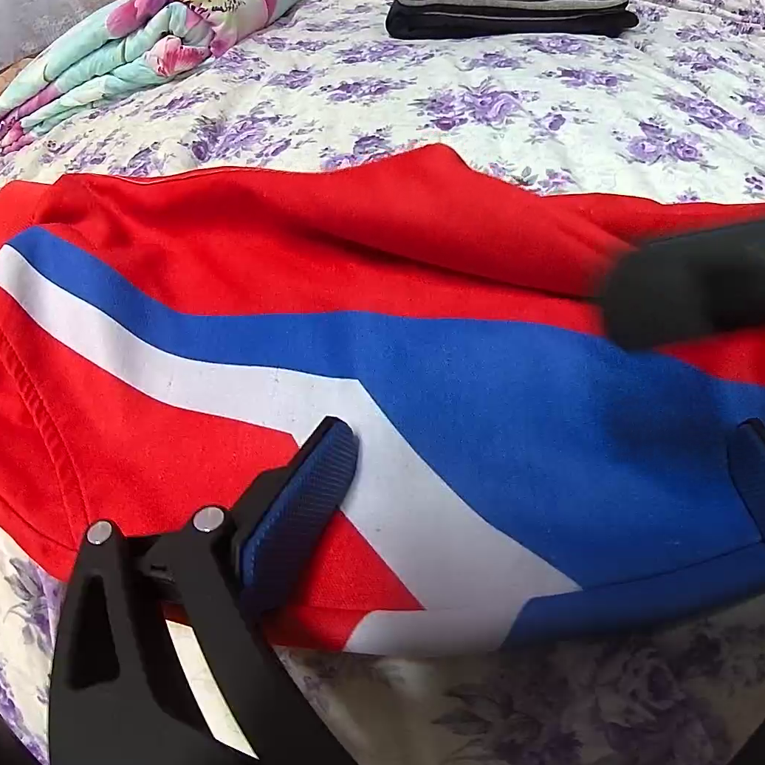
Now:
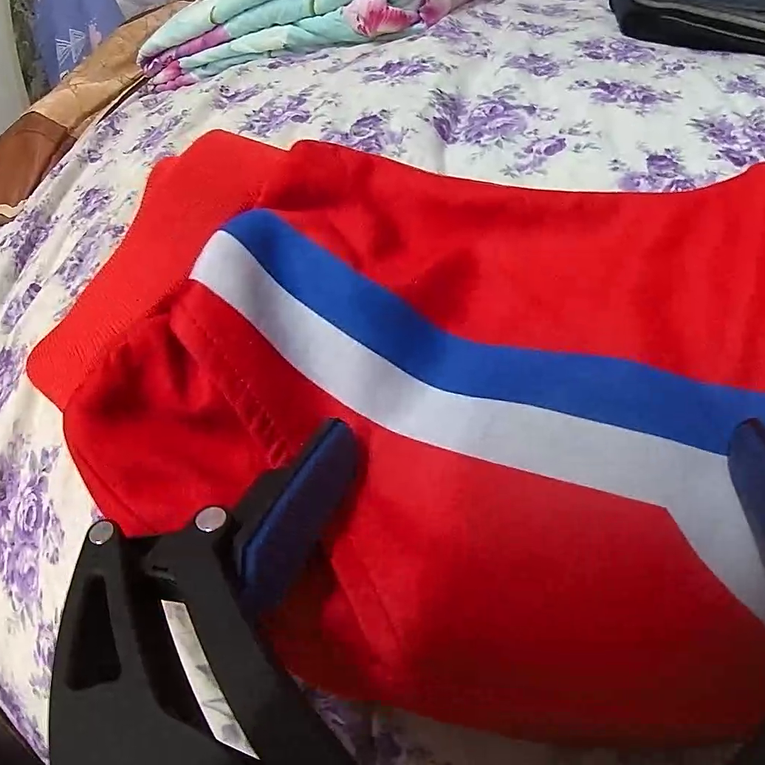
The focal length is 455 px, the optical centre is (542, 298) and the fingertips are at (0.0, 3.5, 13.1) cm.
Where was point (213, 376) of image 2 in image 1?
out of view
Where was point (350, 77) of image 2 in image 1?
[142, 118]
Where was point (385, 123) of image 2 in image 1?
[154, 153]
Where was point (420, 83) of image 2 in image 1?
[190, 113]
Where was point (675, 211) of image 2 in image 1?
[357, 181]
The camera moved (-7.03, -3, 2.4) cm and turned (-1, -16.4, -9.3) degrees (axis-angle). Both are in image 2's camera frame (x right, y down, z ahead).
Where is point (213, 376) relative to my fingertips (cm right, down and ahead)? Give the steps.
Match in image 1: out of view, so can't triangulate
Estimated depth: about 8.4 cm
Right of the camera: about -7.6 cm
Down from the camera: about 1.8 cm
From the fingertips = (right, down, depth) - fingertips = (-7.6, 1.8, 8.4) - (0.0, 3.5, 13.1) = (-7.6, -1.7, -4.7) cm
Between the fingers? no
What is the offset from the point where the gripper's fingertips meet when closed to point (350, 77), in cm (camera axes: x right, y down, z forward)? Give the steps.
Match in image 1: (142, 118)
Lens distortion: too large to triangulate
Estimated depth: about 26.9 cm
Right of the camera: about -13.3 cm
Down from the camera: about -15.3 cm
From the fingertips = (right, down, depth) - fingertips = (-13.3, -15.3, 26.9) - (0.0, 3.5, 13.1) = (-13.3, -18.8, 13.8) cm
Between the fingers? no
